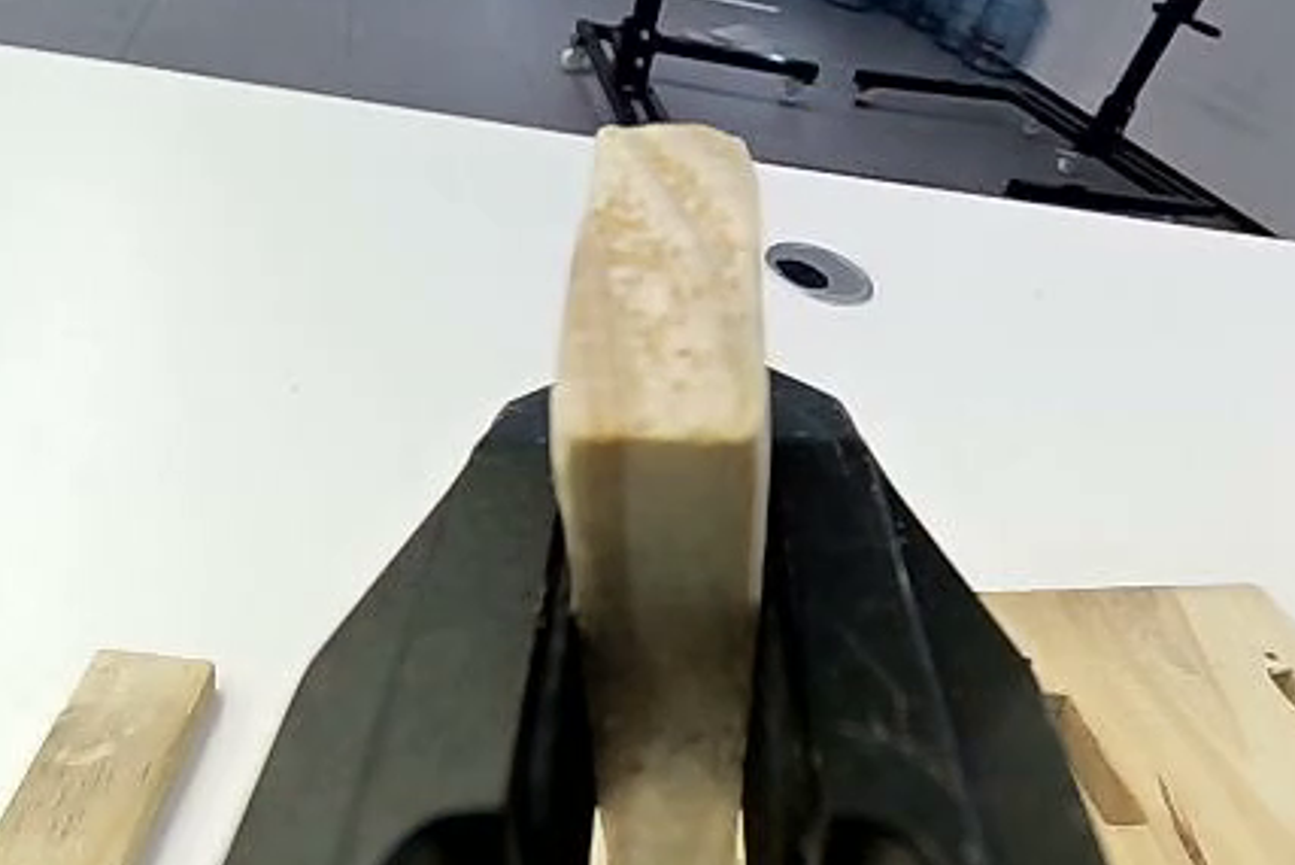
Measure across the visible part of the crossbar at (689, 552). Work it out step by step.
Actual size ≈ 1.3 cm
Edges: (565, 552), (762, 552)
Size in the image = 762 - 565 = 197 px
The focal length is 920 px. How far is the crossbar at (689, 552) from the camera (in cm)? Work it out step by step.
Distance = focal length × actual size / size in the image = 920 × 1.3 / 197 = 6.1 cm
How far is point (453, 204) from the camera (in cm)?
43.0
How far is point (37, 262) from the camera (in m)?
0.322
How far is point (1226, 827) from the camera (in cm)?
22.3
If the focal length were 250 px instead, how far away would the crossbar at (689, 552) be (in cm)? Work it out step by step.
Distance = focal length × actual size / size in the image = 250 × 1.3 / 197 = 1.6 cm
